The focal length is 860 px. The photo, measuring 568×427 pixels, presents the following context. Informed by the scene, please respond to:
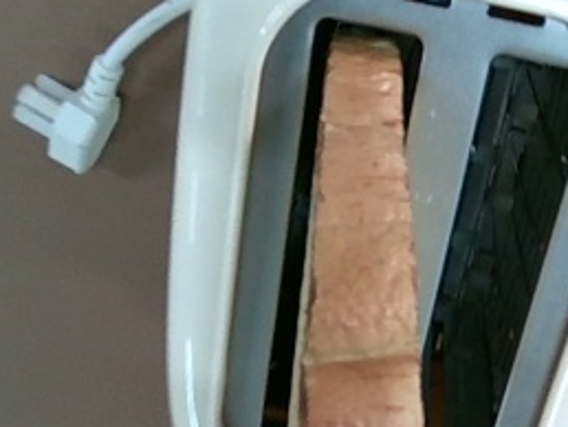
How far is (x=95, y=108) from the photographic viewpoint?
0.373 metres

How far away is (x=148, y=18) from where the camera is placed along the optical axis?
0.362 metres

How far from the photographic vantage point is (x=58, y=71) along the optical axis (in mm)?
392

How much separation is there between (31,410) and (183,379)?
25.1 centimetres

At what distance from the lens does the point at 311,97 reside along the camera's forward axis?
0.716 feet

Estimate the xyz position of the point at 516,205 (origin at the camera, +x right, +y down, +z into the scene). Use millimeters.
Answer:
(61, -2, 221)

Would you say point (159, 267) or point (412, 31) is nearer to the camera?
point (412, 31)

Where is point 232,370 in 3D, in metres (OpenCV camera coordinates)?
(-0.014, 0.045, 0.244)

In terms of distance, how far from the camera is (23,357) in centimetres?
45.5

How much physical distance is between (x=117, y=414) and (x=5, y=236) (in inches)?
4.31

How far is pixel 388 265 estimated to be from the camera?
0.463 feet

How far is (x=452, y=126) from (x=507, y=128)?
0.016m

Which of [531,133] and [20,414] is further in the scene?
[20,414]

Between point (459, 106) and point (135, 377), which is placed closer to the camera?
point (459, 106)

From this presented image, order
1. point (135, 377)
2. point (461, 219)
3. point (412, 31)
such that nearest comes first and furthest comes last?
point (412, 31), point (461, 219), point (135, 377)

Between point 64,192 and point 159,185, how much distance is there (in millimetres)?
46

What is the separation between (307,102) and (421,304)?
61 mm

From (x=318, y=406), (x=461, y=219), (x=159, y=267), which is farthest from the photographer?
(x=159, y=267)

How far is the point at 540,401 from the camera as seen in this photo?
229 mm

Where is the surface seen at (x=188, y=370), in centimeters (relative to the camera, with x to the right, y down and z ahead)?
(-2.7, 4.5, 24.5)

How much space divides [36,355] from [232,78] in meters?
0.289

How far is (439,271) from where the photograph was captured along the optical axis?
0.224m

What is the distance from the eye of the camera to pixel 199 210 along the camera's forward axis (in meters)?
0.226
